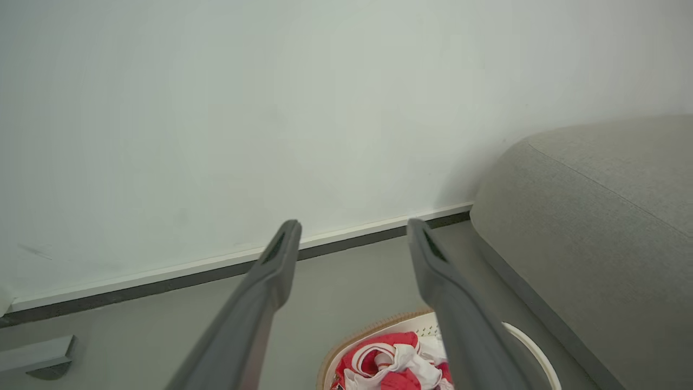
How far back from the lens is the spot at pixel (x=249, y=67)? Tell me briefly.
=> Roughly 40.6 cm.
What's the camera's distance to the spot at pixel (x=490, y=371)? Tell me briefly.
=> Depth: 5.5 cm.
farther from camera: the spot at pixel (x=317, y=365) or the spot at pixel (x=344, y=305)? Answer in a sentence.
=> The spot at pixel (x=344, y=305) is the farther one.
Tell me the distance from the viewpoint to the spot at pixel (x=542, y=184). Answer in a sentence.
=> It's roughly 45.6 cm from the lens.
